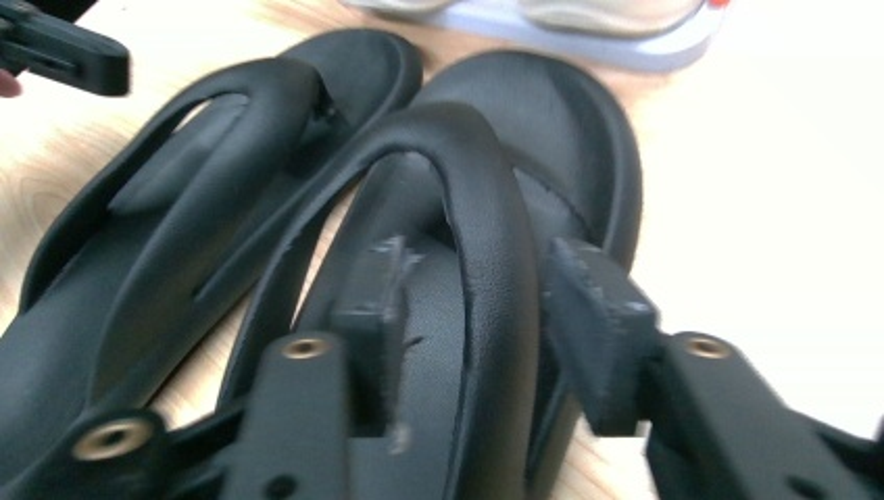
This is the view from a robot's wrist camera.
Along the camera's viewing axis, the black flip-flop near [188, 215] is 0.172 m out.
